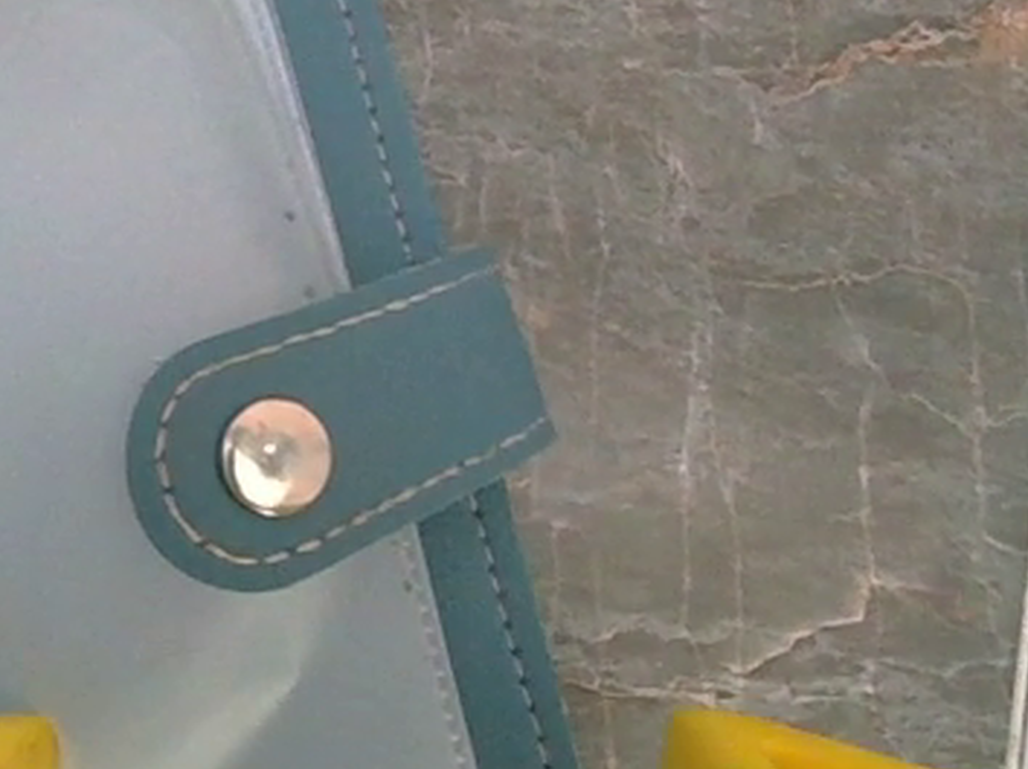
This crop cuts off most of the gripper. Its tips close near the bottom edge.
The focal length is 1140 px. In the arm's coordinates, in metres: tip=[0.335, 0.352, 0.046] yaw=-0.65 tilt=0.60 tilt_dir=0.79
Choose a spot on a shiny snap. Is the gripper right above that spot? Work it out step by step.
Shiny snap: at (274, 448)
Going straight down, the gripper lands at: (340, 704)
Offset right in the picture ≈ -0.008 m
Offset up in the picture ≈ 0.025 m
Picture right, in the arm's axes = (cos(yaw), sin(yaw)) = (cos(-0.65), sin(-0.65)) = (0.796, -0.605)
Picture up, in the arm's axes = (-sin(yaw), cos(yaw)) = (0.605, 0.796)
Move = offset right · picture right + offset up · picture up = -0.008 · (0.796, -0.605) + 0.025 · (0.605, 0.796) = (0.009, 0.025) m
Target = tip + move = (0.335, 0.352) + (0.009, 0.025) = (0.344, 0.377) m
Distance to move = √(0.009² + 0.025²) = 0.027 m
Lined up (within 0.02 m)? 0.027 ≥ 0.02, so no
